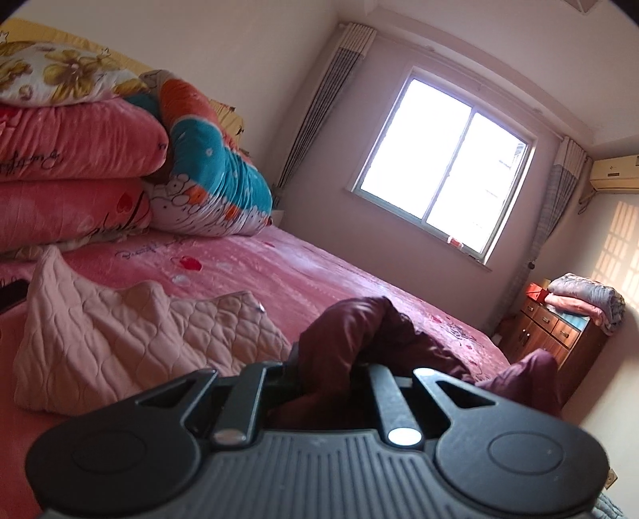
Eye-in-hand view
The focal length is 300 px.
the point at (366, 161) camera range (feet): 7
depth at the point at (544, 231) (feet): 7
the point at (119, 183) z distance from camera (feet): 2
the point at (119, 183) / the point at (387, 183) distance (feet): 7
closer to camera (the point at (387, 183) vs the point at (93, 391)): point at (93, 391)
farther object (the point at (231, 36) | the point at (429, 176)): point at (429, 176)
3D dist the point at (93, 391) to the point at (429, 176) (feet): 8
